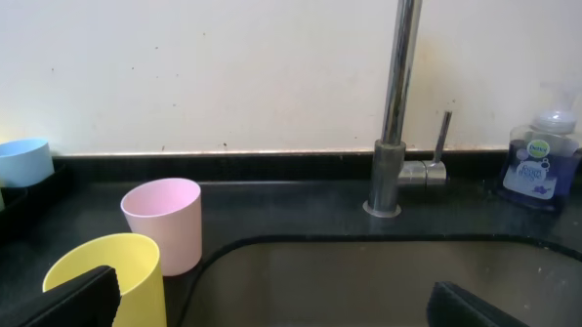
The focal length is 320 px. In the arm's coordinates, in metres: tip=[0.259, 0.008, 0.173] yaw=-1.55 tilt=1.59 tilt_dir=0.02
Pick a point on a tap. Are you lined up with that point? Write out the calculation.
Tap: pixel (392, 117)
Spot straight below the gripper: below the image
Gap right in the image ≈ 0.134 m
Gap up in the image ≈ 0.303 m
Image right, in the arm's axes = (cos(yaw), sin(yaw)) = (cos(-1.55), sin(-1.55)) = (0.021, -1.000)
Image up, in the arm's axes = (-sin(yaw), cos(yaw)) = (1.000, 0.021)
Move = gap right × image right + gap up × image up = 0.134 × (0.021, -1.000) + 0.303 × (1.000, 0.021) = (0.306, -0.128) m
New position = tip + move = (0.259, 0.008) + (0.306, -0.128) = (0.565, -0.120) m
Length of the move = √(0.306² + (-0.128)²) = 0.332 m
Lined up (within 0.02 m)? 0.332 ≥ 0.02, so no
